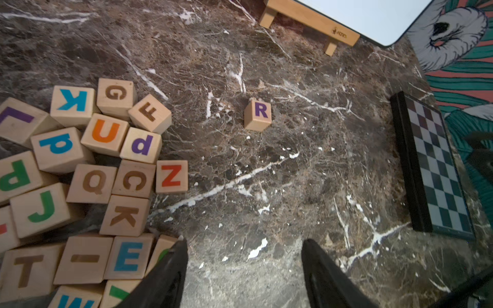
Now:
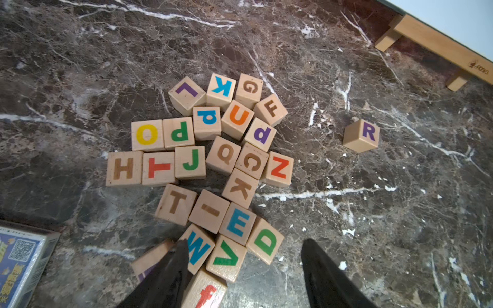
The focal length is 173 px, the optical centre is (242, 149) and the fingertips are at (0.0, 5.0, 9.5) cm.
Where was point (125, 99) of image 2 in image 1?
out of view
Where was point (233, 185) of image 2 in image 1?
[113, 217]
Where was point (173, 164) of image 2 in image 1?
[10, 222]
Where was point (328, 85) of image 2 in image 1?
[220, 71]
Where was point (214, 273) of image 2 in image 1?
out of view
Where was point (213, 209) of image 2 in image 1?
[89, 255]
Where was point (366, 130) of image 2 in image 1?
[258, 109]
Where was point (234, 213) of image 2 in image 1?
[121, 248]
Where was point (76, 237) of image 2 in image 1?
out of view
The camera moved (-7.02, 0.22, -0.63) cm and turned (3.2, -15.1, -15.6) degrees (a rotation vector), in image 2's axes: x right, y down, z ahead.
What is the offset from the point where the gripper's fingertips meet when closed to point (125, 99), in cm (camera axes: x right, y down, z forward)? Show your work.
Same point in image 1: out of view, so can't triangulate
Depth by eye ≈ 20.6 cm
Right of the camera ≈ -13.9 cm
Down from the camera ≈ -5.6 cm
From the fingertips = (right, down, depth) - fingertips = (-13.9, -5.6, 20.6) - (0.0, 5.0, 9.5) = (-13.9, -10.6, 11.1) cm
Would the fingertips close on that exact spot? no
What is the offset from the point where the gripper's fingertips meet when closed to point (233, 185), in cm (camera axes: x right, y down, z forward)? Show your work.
Same point in image 1: (113, 217)
Lens distortion: small
Without the rotation = (113, 217) rotated by (-3.2, 15.1, 15.6) degrees = (159, 190)
Shift in x = 159 - 233 = -74 px
Pixels from centre = 159 - 242 = -83 px
Depth = (focal length · move right - pixels from centre · move ahead) / shift = (173 · (-7.02) - (-83) · (-0.63)) / (-74) = (-1214.46 - 52.29) / (-74) = -1266.75 / (-74) = 17.1 cm
Right of the camera ≈ -0.9 cm
Down from the camera ≈ 3.3 cm
From the fingertips = (right, down, depth) - fingertips = (-0.9, 3.3, 17.1) - (0.0, 5.0, 9.5) = (-0.9, -1.7, 7.6) cm
Would the fingertips close on that exact spot? no
